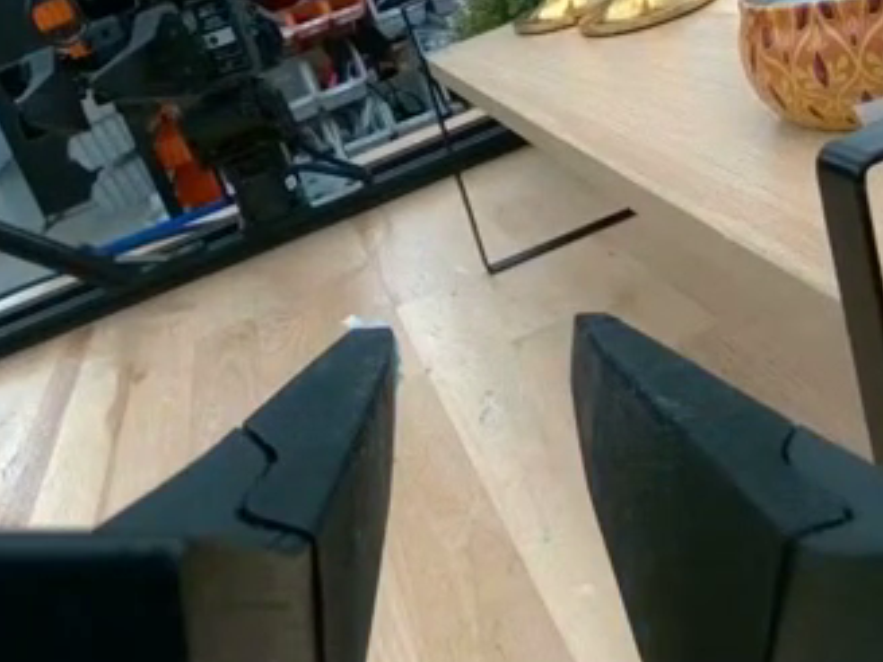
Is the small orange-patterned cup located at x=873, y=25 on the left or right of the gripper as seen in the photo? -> right
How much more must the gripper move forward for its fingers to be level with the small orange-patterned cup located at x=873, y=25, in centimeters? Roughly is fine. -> 11 centimeters
